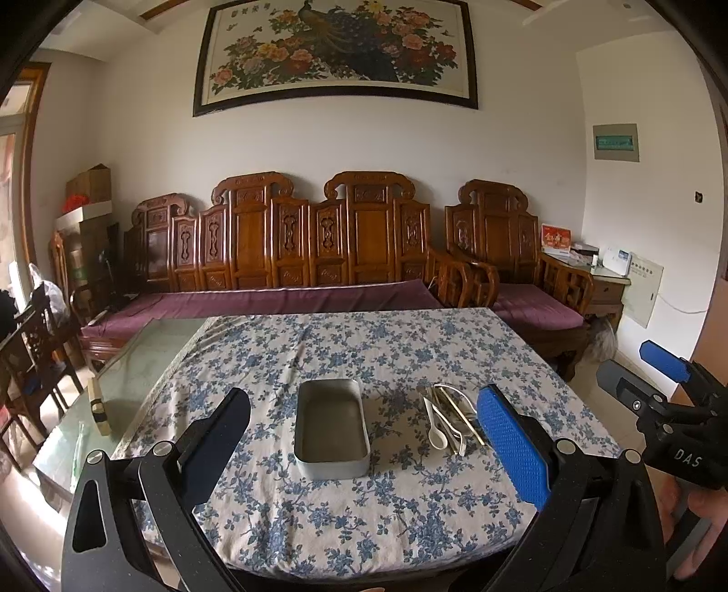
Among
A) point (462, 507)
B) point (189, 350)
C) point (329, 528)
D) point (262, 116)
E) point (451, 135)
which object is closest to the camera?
point (329, 528)

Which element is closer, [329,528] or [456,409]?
[329,528]

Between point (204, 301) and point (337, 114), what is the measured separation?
4.303 ft

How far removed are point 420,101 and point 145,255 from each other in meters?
2.050

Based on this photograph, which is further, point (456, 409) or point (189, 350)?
point (189, 350)

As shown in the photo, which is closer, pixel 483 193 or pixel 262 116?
pixel 262 116

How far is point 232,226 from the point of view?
1483mm

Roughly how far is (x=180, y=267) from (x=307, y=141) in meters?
1.101

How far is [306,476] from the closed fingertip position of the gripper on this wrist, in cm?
36.3

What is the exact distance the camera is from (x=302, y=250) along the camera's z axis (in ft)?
5.057

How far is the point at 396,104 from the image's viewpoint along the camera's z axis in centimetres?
133.1

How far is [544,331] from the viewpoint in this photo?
1.123 m

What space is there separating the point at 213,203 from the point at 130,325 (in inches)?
33.98

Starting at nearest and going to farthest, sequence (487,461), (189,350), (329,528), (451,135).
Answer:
(329,528), (487,461), (189,350), (451,135)

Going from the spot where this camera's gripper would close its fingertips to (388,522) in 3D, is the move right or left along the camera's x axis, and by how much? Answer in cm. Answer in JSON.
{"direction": "right", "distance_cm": 3.7}

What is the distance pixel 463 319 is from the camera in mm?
933

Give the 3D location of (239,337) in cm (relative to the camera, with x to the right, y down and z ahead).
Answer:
(-38.8, 8.7, 81.4)

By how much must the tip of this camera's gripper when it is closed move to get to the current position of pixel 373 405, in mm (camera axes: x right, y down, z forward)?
(22, 166, 436)

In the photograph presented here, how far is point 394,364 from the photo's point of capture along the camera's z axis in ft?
2.306

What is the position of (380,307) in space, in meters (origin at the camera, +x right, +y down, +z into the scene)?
(0.078, -0.013, 1.289)

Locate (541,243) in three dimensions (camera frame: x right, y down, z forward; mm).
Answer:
(1238, -459, 1625)

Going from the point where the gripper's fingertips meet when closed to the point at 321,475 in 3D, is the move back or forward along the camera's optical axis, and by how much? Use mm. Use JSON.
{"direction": "forward", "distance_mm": 256}

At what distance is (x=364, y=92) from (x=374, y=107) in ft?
0.383

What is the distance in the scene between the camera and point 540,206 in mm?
1599

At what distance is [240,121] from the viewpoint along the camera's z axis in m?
1.295

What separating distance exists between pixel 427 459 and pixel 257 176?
160.8cm

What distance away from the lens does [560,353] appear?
1.197 m
